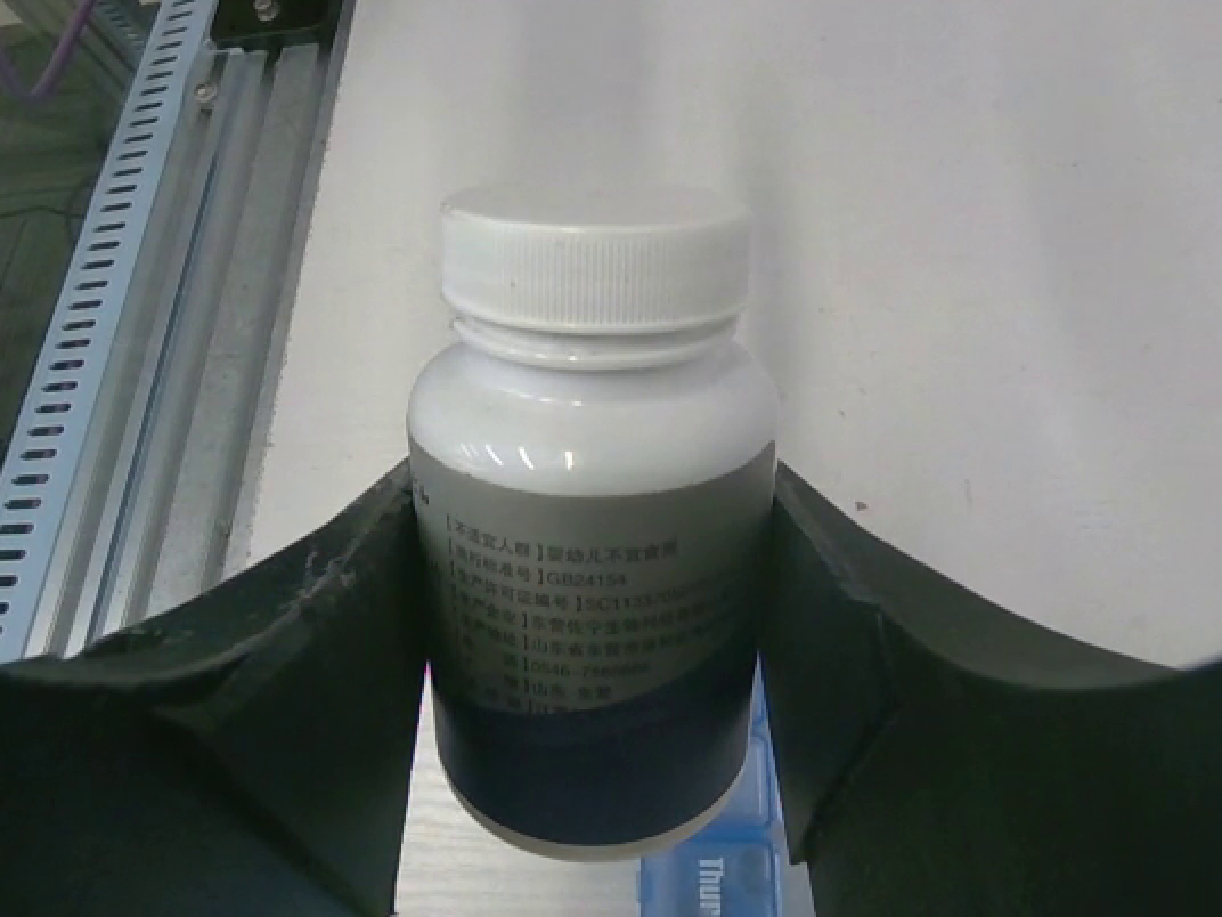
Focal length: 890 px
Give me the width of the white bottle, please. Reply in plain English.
Approximately 45 millimetres.
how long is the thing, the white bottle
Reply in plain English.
About 89 millimetres, I think.
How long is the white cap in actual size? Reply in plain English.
37 millimetres, roughly.
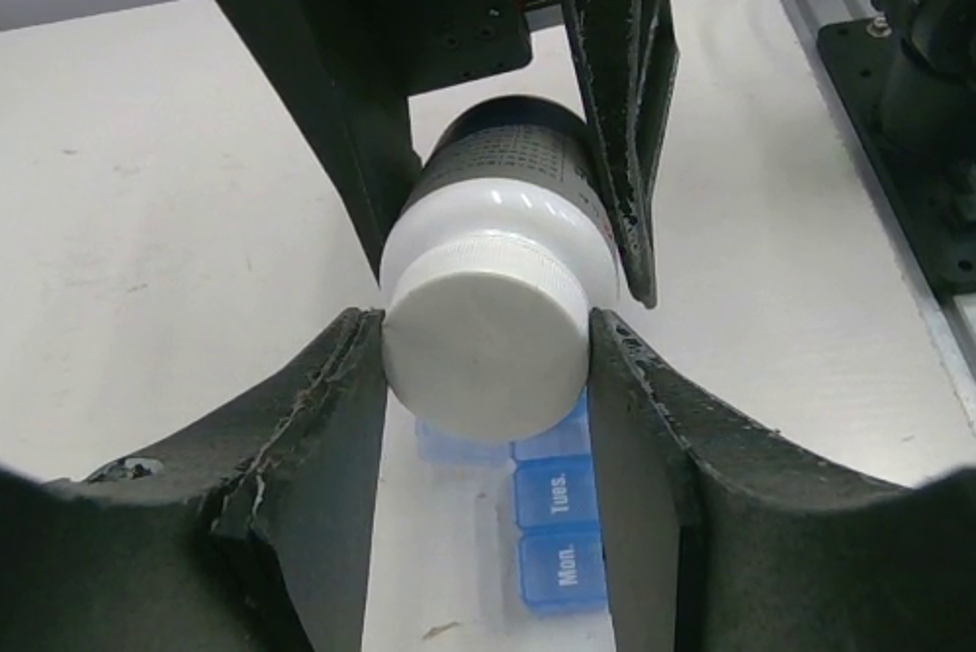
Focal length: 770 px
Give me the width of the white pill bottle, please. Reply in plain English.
Approximately 45 millimetres.
